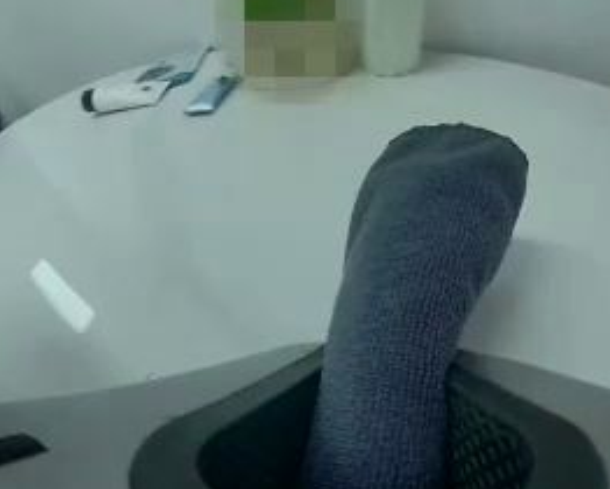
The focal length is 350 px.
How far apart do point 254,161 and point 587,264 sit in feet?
0.755

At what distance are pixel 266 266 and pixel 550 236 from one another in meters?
0.153

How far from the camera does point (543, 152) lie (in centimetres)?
18.8

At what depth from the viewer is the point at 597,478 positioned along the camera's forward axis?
0.042m

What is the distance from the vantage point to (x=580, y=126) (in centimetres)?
19.2

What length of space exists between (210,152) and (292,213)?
0.396ft

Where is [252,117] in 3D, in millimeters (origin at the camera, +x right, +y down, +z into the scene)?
(-51, -116, 317)

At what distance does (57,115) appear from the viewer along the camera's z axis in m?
0.532

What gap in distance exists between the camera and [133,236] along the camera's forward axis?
252 mm

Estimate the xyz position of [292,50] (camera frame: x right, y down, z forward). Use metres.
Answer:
(-0.017, -0.182, 0.304)

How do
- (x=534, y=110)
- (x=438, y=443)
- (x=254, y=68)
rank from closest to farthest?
(x=438, y=443)
(x=534, y=110)
(x=254, y=68)

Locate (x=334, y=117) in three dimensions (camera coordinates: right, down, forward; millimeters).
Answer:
(22, -105, 279)

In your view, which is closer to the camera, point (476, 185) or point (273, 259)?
point (476, 185)

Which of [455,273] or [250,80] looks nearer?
[455,273]

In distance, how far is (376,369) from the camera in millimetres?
79

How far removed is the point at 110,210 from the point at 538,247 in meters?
0.307

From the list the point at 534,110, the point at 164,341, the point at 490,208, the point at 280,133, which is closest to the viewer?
the point at 490,208

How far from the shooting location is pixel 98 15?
620mm

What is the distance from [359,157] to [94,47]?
2.726ft

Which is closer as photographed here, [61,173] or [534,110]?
[534,110]

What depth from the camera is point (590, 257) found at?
0.456ft

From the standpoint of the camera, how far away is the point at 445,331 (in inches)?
3.35

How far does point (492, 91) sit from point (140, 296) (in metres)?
0.298
